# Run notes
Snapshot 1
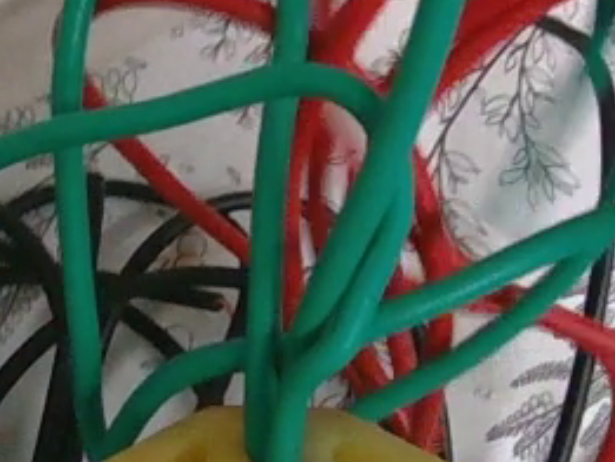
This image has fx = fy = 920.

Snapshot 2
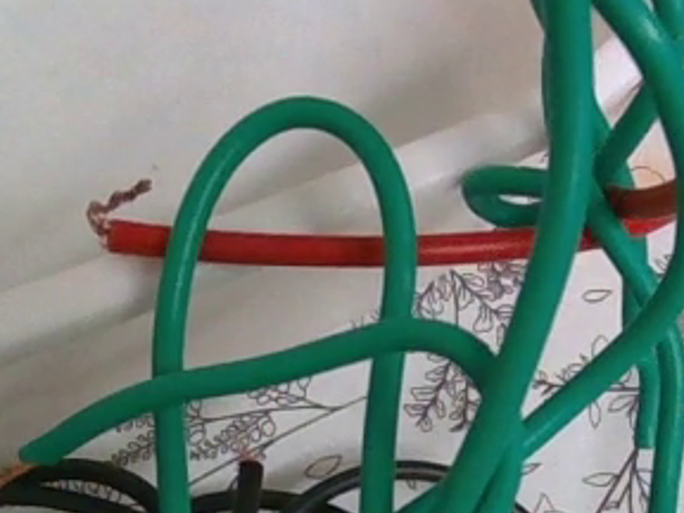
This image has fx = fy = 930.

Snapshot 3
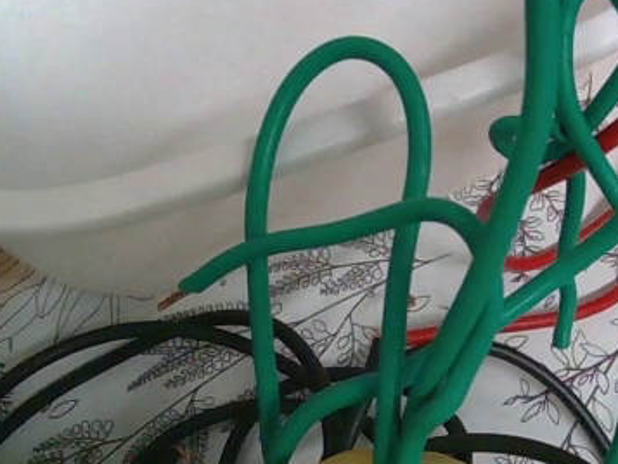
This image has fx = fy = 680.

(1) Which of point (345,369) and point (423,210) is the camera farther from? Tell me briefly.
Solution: Between point (345,369) and point (423,210), the greater distance from the camera belongs to point (345,369).
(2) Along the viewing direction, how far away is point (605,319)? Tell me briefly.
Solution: The depth of point (605,319) is 14.6 cm.
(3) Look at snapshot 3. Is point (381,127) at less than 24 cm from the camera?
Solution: yes
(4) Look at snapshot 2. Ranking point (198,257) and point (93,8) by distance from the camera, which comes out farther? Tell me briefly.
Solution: For point (198,257) versus point (93,8), the deeper object is point (93,8).
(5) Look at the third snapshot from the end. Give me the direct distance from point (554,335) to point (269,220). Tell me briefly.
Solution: The segment joining point (554,335) and point (269,220) has a length of 9.9 cm.
